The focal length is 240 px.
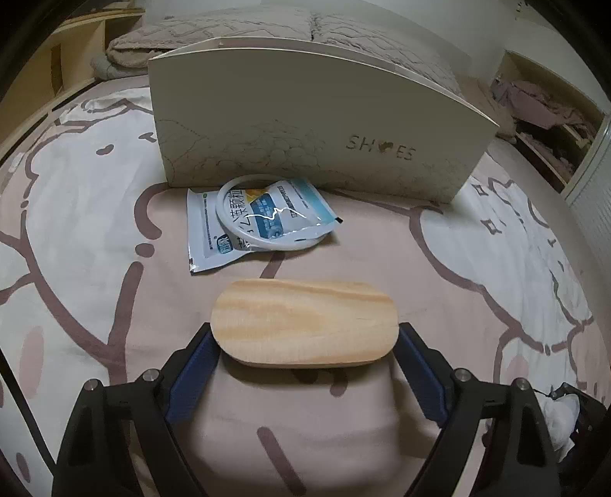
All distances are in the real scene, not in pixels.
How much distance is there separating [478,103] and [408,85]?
3.802 ft

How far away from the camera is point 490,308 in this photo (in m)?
0.148

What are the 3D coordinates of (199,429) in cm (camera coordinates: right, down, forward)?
(-4.7, 7.8, 7.4)

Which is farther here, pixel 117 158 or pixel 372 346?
pixel 117 158

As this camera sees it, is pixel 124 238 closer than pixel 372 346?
No

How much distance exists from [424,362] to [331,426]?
0.170ft

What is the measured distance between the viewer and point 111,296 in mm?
101

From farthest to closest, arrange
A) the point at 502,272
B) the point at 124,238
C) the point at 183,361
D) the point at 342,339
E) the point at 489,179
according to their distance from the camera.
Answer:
the point at 489,179, the point at 502,272, the point at 124,238, the point at 342,339, the point at 183,361

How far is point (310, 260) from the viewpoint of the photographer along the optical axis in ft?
0.481

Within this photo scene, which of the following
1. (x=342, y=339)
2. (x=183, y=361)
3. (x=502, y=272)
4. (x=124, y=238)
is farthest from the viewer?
(x=502, y=272)

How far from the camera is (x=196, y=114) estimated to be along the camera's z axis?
0.133m

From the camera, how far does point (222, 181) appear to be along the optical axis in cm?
18.4

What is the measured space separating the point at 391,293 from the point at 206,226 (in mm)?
125

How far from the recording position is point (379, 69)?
0.121 metres

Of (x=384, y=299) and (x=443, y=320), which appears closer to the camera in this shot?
(x=384, y=299)

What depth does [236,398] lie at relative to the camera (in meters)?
0.088

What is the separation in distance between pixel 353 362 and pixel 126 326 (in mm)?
115

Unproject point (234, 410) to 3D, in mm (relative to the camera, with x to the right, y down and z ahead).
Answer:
(-32, 71, 84)

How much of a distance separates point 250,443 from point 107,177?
9.79 inches

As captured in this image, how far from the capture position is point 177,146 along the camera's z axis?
14.9 centimetres

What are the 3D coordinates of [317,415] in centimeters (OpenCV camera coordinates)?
(0.6, 7.6, 8.9)

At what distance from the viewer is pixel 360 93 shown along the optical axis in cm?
13.7

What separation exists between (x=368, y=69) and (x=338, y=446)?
8.45 inches
